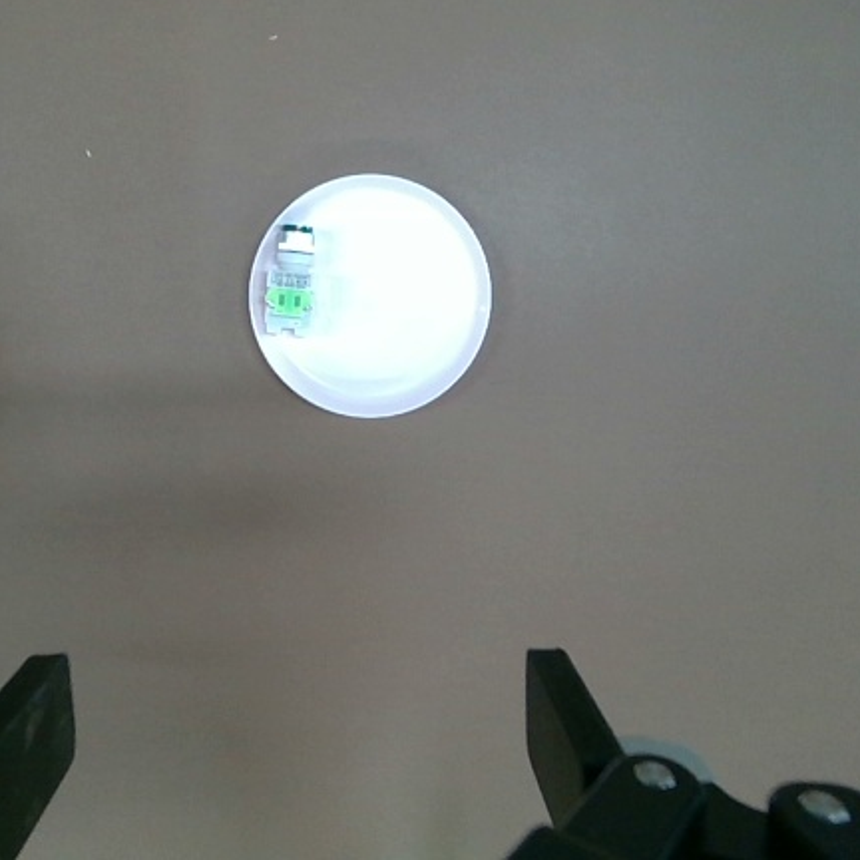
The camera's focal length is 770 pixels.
sideways + vertical offset from gripper axis to the small green-and-silver switch
=> Left 2.9 centimetres, up 8.6 centimetres.
Guess how far the small green-and-silver switch is from the lens.
=> 57.5 centimetres.
